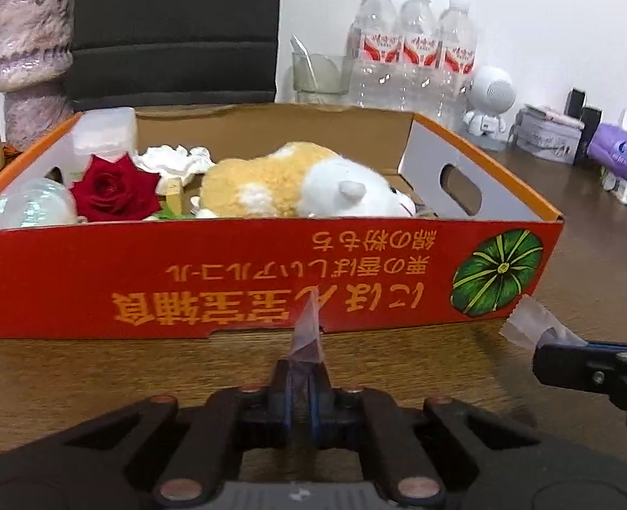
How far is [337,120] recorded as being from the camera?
0.374m

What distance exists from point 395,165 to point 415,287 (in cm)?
24.0

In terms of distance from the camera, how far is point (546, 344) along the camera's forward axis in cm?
16.2

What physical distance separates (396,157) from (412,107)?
0.715 feet

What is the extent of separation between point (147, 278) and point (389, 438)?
13.3cm

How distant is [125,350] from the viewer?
7.31 inches

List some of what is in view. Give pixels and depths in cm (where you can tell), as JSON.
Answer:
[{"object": "red cardboard box", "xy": [249, 282], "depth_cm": 18.1}, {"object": "small clear plastic packet", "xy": [306, 337]}, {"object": "plush toy", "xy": [298, 183], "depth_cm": 25.2}]

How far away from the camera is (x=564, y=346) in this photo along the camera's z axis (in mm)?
152

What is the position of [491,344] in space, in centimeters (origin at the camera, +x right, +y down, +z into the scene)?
(10.3, 5.0, 21.5)

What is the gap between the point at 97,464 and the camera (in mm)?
58

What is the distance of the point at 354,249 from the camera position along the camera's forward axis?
0.180m

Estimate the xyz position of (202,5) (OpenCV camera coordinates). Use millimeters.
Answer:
(-127, -291, 395)

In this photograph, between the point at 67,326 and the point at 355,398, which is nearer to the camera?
the point at 355,398

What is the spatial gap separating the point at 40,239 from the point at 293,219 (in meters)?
0.112

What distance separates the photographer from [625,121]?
506 mm

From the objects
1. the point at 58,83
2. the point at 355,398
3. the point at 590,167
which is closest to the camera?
the point at 355,398

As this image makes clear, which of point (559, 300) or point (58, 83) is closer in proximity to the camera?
point (559, 300)

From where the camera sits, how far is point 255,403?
0.099 metres
